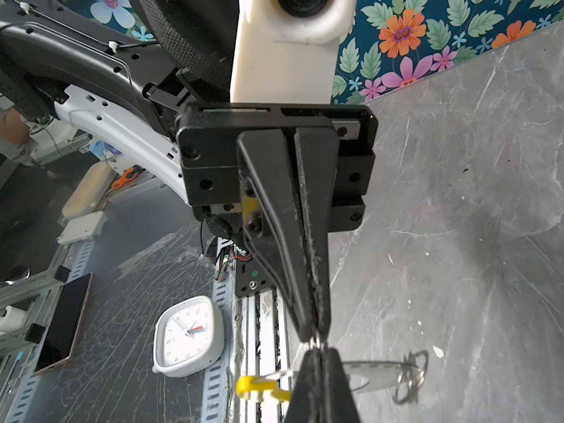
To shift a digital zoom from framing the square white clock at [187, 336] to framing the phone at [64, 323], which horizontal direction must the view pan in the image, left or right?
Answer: left
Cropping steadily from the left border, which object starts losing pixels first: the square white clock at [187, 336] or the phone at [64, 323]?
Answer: the phone
